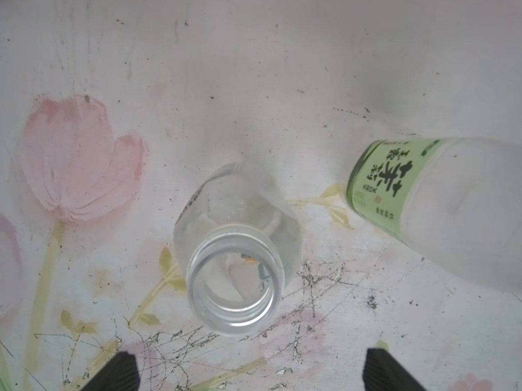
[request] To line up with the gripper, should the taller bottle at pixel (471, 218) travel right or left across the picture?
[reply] Left.
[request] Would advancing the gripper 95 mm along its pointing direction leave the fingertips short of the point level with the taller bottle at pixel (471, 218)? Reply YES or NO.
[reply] NO.
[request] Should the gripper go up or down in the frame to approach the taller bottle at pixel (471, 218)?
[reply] Up.
